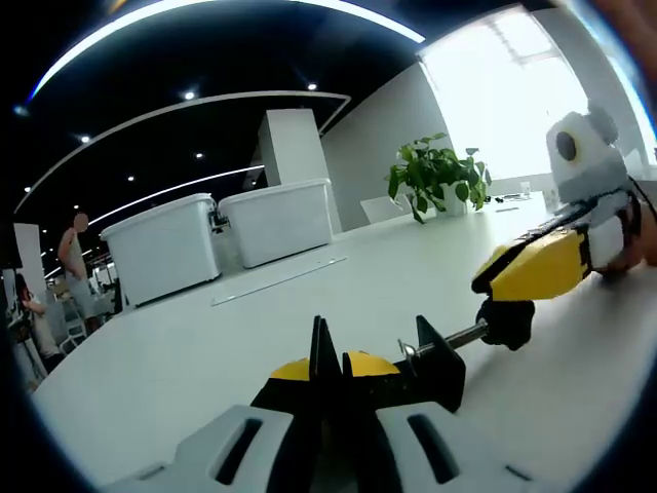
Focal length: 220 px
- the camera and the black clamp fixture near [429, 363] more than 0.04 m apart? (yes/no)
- yes
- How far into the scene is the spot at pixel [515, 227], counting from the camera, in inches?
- 13.7 in
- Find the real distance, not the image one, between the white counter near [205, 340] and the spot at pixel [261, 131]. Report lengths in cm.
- 360.5 cm
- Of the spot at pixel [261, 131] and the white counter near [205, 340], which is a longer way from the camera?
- the spot at pixel [261, 131]
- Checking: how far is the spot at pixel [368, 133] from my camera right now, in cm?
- 303.6 cm
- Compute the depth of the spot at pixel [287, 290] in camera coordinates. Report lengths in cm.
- 36.4 cm
